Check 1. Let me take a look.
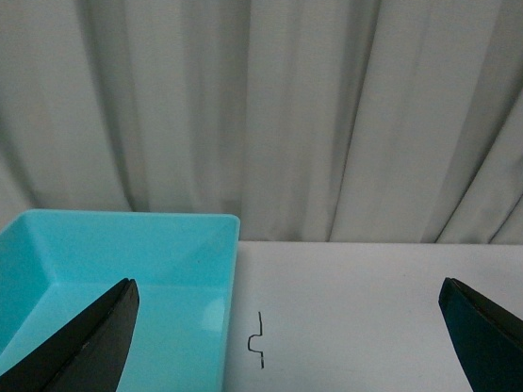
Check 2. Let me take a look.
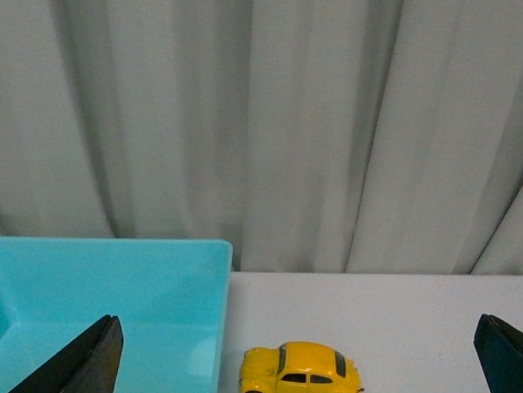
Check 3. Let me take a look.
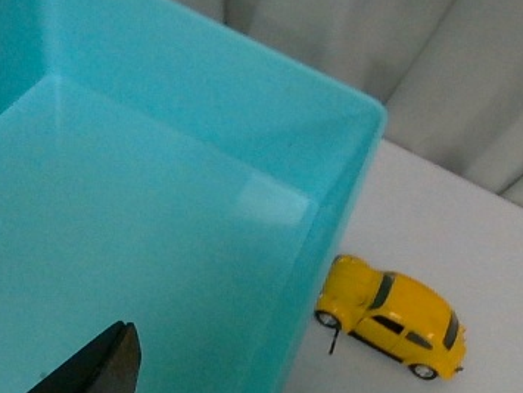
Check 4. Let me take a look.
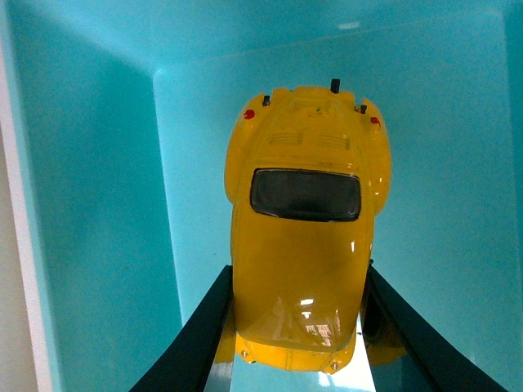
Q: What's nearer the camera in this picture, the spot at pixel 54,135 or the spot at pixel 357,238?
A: The spot at pixel 357,238 is nearer the lens.
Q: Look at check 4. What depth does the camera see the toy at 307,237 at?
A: It's roughly 7.9 cm from the lens.
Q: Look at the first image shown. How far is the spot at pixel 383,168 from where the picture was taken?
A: Approximately 46.5 cm.
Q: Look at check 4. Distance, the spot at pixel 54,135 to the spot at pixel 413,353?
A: Best guess: 16.1 cm.
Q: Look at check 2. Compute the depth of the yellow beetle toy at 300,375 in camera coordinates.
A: Approximately 35.6 cm.
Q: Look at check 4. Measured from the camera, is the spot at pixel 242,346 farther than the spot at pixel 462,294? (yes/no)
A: No
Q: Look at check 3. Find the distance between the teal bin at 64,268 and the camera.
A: Maybe 35.5 cm.
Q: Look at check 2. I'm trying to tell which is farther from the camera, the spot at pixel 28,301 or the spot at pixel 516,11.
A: Farther: the spot at pixel 28,301
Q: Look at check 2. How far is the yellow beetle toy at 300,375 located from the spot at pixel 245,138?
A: Looks like 23.3 cm.
